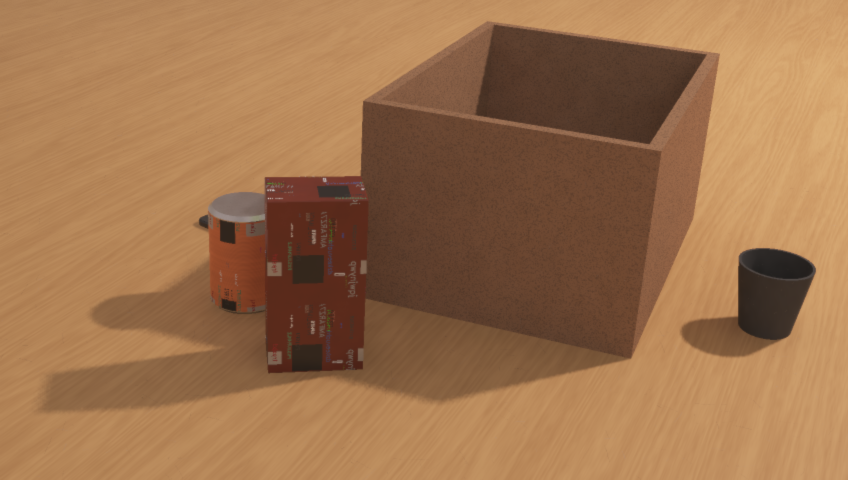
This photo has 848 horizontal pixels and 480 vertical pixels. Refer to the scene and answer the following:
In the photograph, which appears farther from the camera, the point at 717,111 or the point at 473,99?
the point at 717,111

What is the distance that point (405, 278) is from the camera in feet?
3.92

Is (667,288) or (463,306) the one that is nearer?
(463,306)

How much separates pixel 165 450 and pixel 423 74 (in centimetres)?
51.3

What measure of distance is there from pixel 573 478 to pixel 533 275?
0.25 m

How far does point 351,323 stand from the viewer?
1.06m

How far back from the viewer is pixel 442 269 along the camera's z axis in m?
1.17

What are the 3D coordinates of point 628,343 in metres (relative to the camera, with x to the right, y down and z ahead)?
(0.203, 0.103, 1.128)

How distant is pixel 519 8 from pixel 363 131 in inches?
58.92

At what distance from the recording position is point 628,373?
110.6 centimetres

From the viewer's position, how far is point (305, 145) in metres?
1.66

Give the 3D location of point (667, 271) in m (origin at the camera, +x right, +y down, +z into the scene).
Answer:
(0.279, 0.036, 1.300)

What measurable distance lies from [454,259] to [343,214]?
18.6 cm

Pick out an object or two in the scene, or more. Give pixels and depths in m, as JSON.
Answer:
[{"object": "can", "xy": [237, 252], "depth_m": 1.142}]

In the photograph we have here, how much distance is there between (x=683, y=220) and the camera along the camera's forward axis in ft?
4.46

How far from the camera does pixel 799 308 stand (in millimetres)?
1175

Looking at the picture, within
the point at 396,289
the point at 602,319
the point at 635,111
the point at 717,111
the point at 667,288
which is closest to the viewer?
the point at 602,319

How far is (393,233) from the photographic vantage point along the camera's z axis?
46.42 inches
